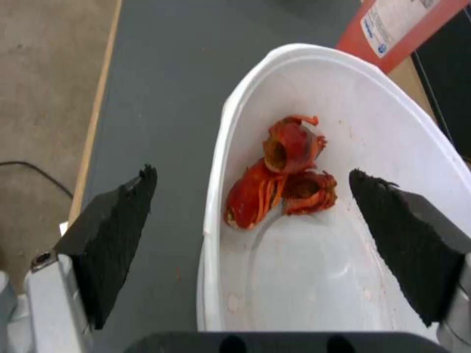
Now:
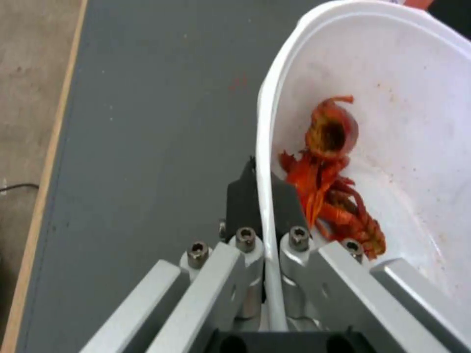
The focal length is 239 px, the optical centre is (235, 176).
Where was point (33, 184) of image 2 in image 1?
[27, 163]
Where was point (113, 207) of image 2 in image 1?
hidden
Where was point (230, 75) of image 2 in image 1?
hidden
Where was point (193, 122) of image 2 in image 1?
[208, 129]
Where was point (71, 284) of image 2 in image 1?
hidden
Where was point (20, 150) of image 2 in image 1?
[16, 127]
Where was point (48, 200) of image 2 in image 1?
[87, 182]
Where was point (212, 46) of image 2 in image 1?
[227, 62]
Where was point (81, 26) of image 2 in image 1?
[114, 32]
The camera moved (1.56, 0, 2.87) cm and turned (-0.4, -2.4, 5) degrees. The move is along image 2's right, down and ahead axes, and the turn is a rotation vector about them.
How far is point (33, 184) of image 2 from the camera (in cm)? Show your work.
Same point in image 1: (27, 163)
Lens distortion: small
With the camera's turn undone = (27, 163) rotated by (0.4, 2.4, -5) degrees = (44, 179)
Disparity in x = 44 - 33 = 11 px
Pixels from centre = 44 - 235 = -191 px
Depth = (focal length * move right - pixels from centre * move ahead) / disparity = (239 * 1.56 - (-191) * 2.87) / 11 = (372.84 - (-548.17)) / 11 = 921.01 / 11 = 83.7 cm
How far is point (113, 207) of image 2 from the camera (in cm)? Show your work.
Same point in image 1: hidden, so can't triangulate
Depth: about 15.0 cm
